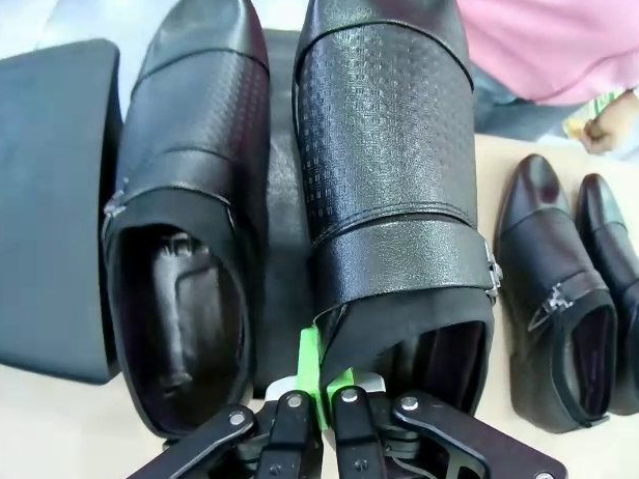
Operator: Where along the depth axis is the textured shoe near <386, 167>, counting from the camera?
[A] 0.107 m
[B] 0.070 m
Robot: A
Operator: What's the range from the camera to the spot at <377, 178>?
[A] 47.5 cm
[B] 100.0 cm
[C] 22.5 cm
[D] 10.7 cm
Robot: D
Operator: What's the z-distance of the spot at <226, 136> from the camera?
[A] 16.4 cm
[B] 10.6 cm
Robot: A
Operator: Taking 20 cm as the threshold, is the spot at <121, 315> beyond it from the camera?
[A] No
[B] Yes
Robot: A
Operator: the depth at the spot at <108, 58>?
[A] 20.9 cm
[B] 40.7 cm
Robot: A
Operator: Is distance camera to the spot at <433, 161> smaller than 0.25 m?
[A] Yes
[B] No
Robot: A
